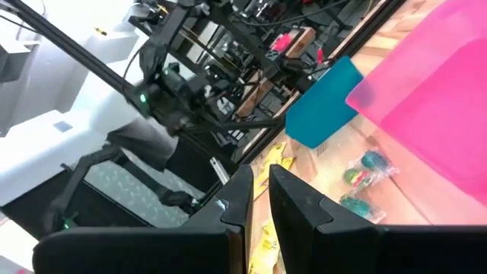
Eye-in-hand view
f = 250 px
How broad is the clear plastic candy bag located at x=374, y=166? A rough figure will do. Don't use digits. Seven centimetres
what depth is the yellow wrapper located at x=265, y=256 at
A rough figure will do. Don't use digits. Thirty-nine centimetres
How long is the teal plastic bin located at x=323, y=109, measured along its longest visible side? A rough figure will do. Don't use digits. Seventeen centimetres
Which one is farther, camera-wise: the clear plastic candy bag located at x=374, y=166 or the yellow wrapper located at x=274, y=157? The yellow wrapper
